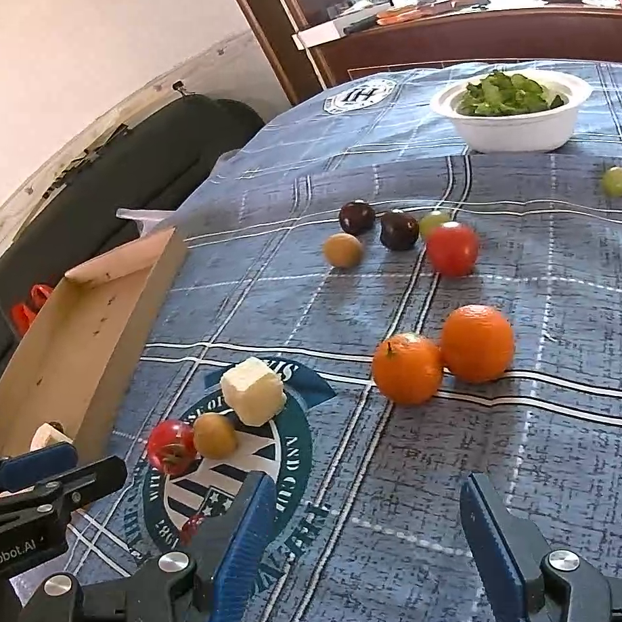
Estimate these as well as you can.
Q1. If this photo were turned upside down, which would then appear higher in it: the orange @ (x=476, y=333) or the dark purple round fruit @ (x=356, y=217)? Return JSON.
A1. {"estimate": "the orange"}

Q2. For an arm entering from the right edge of the camera's view, which of the dark purple round fruit @ (x=356, y=217) or the red tomato @ (x=450, y=244) is first in line? Return JSON.
A2. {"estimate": "the red tomato"}

Q3. In a horizontally flipped, selfie-style version of this photo, is the cardboard box @ (x=70, y=369) on the left or right? Return JSON.
A3. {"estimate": "right"}

Q4. Would the orange @ (x=476, y=333) appear on the right or left if this photo were shown mirrored? Return JSON.
A4. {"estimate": "left"}

Q5. A mislabeled point sits on the orange @ (x=476, y=333) although it was supposed to mark the dark purple round fruit @ (x=356, y=217). Is the mistake an offset to the left or right? Return JSON.
A5. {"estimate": "right"}

Q6. One statement says the red tomato @ (x=450, y=244) is right of the image centre; another says it is left. Which should be accepted, the first or the second? Return JSON.
A6. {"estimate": "the first"}

